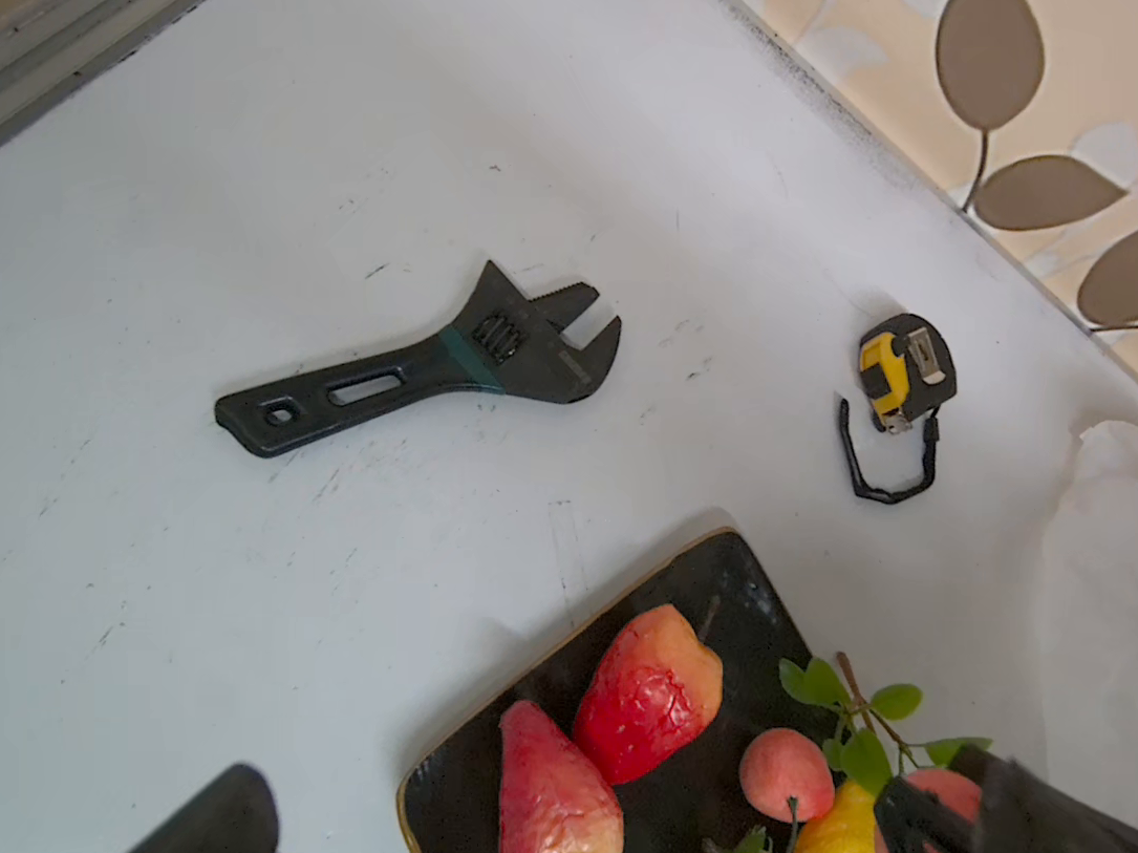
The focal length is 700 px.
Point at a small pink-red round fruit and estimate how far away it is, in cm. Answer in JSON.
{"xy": [781, 771], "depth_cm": 32.2}
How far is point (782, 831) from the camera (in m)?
0.34
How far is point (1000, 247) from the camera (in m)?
0.61
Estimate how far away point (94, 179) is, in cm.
31.3
